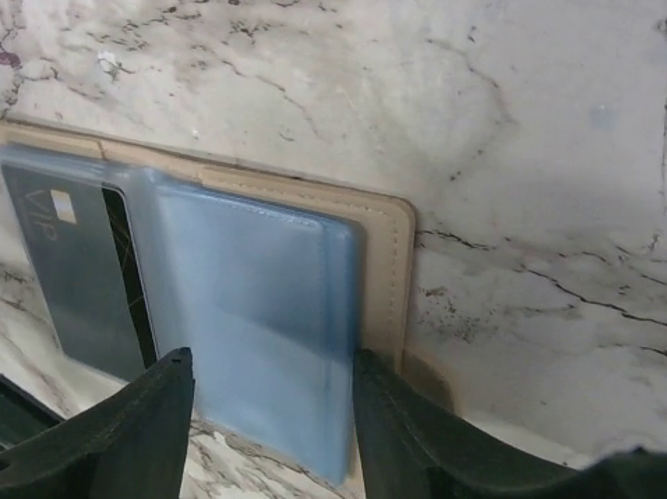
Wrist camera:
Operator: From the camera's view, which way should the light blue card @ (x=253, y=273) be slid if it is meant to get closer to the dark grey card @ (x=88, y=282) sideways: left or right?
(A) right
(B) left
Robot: B
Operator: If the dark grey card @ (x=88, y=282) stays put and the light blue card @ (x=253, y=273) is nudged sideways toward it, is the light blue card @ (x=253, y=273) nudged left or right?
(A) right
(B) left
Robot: B
